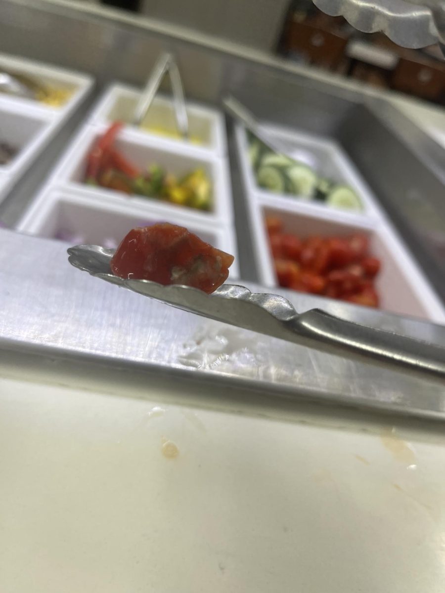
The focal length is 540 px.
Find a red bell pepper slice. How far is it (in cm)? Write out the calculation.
Position in the image: (101, 151)
Endpoints: (86, 181), (116, 121)
Size in the image = √((116 - 86)² + (181 - 121)²) = 67 px
Physical size ≈ 6.4 cm
Distance from the camera = focal length × physical size / size in the image = 540 × 6.4 / 67 = 51.6 cm
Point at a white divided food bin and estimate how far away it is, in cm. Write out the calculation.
Position in the image: (109, 221)
Endpoints: (27, 212), (235, 240)
Size in the image = √((235 - 27)² + (240 - 212)²) = 210 px
Physical size ≈ 17.6 cm
Distance from the camera = focal length × physical size / size in the image = 540 × 17.6 / 210 = 45.3 cm
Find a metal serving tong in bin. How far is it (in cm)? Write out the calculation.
Position in the image: (154, 88)
Endpoints: (160, 54), (183, 137)
Size in the image = √((183 - 160)² + (137 - 54)²) = 86 px
Physical size ≈ 9.8 cm
Distance from the camera = focal length × physical size / size in the image = 540 × 9.8 / 86 = 61.5 cm
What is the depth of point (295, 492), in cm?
27.2
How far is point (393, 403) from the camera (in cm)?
29.8
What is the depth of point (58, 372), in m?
0.282
